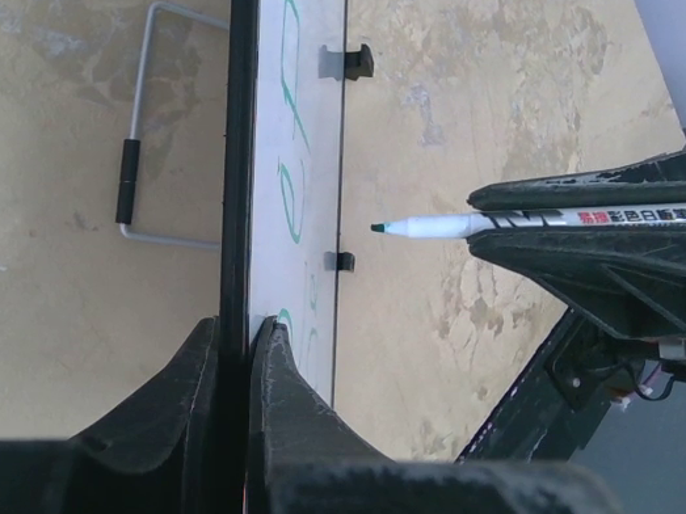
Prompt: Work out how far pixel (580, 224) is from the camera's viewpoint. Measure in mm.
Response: About 186 mm.

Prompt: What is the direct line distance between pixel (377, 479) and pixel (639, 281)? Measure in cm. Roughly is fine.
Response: About 18 cm.

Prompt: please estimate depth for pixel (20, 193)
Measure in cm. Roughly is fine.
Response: About 30 cm.

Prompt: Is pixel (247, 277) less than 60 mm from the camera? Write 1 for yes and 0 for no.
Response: 0

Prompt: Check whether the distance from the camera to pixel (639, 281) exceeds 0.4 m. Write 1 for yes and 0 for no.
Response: 0

